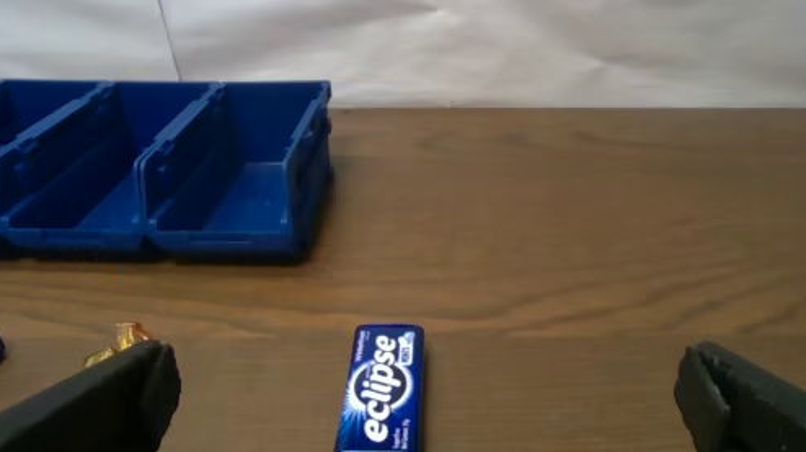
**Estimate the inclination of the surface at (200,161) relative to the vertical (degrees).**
3

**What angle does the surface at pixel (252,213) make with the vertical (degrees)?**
89

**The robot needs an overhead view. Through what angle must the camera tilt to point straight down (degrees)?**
54

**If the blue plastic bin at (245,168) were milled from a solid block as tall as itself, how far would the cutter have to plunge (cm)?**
7.9

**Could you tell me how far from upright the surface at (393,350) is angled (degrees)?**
87

